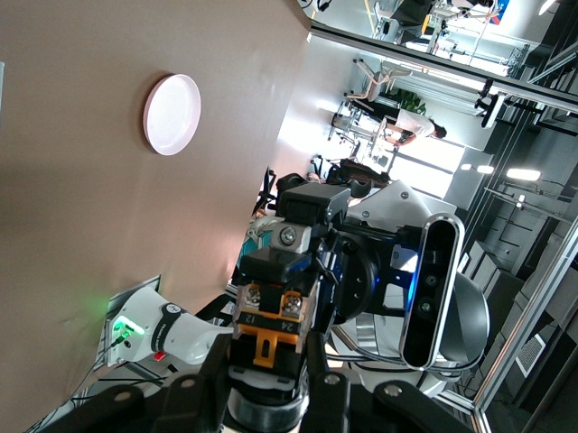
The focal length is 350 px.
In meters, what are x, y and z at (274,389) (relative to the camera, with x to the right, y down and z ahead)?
(-0.007, 0.065, 0.134)

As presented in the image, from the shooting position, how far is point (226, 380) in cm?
14.5

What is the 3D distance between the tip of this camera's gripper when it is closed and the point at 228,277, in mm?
1534

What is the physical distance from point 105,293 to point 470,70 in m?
1.391

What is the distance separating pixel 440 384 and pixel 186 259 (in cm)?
91.7

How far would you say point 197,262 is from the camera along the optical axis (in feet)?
4.127

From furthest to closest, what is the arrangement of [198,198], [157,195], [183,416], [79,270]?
[198,198], [157,195], [79,270], [183,416]

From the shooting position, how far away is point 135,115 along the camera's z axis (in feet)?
2.350

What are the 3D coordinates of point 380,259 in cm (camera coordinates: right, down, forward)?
(5.6, 2.5, 22.1)

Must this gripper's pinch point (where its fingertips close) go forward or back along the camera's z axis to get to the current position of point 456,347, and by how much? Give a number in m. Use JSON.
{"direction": "forward", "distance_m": 0.140}

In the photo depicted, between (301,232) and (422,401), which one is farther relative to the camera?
(301,232)

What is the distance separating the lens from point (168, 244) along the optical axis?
103.1 cm

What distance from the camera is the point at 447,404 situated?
130.4cm

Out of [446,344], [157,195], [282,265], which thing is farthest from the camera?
[157,195]

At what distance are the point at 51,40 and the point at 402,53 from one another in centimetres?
118.3

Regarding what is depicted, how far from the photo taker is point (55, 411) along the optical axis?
0.844 metres

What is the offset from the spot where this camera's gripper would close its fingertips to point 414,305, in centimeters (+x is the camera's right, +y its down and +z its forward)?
(7.9, -1.4, 3.2)

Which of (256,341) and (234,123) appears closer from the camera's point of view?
(256,341)

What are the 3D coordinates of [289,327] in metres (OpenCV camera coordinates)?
(-0.001, 0.042, 0.135)

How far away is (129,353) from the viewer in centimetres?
93.2

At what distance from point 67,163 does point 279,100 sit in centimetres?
94.3

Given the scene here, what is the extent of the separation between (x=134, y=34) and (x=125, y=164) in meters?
0.255

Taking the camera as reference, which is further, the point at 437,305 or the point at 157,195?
the point at 157,195

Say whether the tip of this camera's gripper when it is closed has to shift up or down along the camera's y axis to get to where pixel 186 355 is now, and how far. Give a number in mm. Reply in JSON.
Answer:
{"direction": "down", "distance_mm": 285}

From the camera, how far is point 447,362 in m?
0.333

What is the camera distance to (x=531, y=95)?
1.220m

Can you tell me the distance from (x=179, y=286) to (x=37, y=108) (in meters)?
0.785
